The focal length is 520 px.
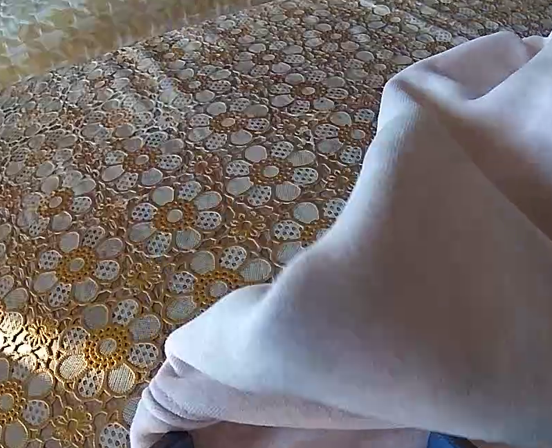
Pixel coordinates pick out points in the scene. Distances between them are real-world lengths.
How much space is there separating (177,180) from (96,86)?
0.383ft

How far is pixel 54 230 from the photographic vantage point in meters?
0.230

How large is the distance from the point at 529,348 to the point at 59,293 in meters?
0.180

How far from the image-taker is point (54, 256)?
219mm

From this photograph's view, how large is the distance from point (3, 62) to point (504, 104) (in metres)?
0.568

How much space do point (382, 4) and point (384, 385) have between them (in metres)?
0.313

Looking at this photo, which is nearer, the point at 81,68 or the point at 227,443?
the point at 227,443

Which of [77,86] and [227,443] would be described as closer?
[227,443]

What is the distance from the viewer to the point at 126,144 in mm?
264

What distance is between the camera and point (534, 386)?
0.110 metres

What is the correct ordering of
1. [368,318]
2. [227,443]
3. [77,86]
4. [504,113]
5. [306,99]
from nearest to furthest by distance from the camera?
1. [368,318]
2. [227,443]
3. [504,113]
4. [306,99]
5. [77,86]

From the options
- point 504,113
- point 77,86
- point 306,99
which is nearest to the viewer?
point 504,113

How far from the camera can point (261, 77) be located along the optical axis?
0.958 ft

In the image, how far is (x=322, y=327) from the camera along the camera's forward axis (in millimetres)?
111

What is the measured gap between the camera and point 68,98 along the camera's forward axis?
0.998 ft

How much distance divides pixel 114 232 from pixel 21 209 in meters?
0.062

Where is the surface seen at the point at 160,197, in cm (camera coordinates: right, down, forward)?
(-5.3, -1.3, 23.5)

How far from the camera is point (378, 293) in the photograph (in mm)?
114

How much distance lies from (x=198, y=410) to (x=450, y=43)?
27.7 cm

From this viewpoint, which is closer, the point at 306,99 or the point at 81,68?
the point at 306,99

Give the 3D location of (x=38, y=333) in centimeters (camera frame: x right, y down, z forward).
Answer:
(-9.8, 4.1, 19.4)

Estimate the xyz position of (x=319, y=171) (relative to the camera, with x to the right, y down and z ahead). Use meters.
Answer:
(0.019, -0.024, 0.236)

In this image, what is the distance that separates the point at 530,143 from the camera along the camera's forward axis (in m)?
0.174
